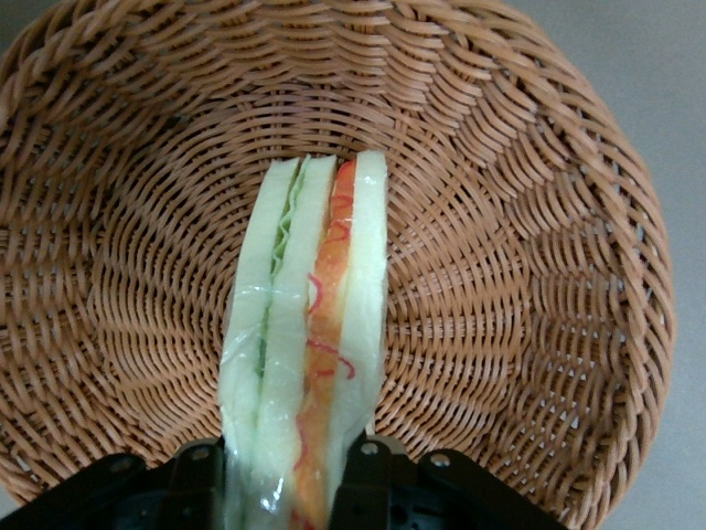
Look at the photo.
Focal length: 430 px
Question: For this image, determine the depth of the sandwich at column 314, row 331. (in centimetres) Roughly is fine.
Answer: 13

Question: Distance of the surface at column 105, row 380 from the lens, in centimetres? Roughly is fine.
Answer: 23

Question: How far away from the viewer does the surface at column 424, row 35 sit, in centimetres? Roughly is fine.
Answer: 15

